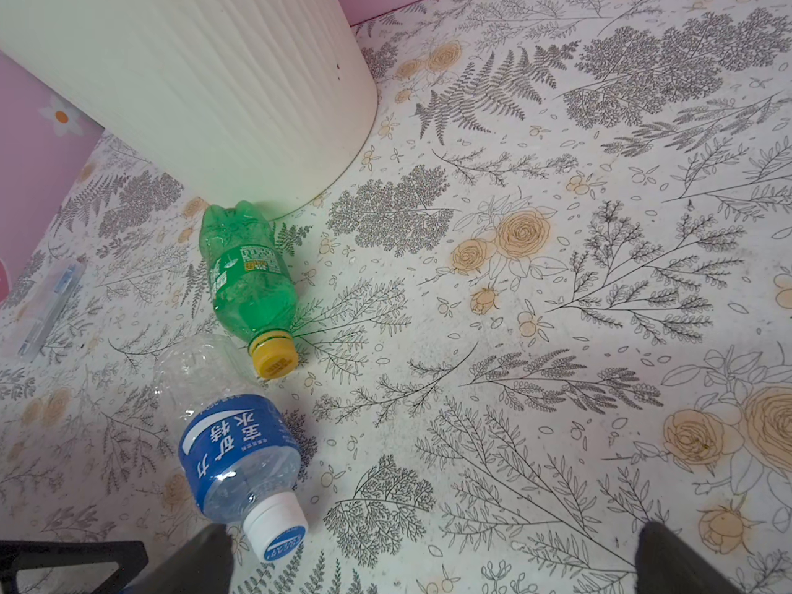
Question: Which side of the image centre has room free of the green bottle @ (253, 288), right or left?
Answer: right

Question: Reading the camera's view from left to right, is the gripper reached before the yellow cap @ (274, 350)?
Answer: no

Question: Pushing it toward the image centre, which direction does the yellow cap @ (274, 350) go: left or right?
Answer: right

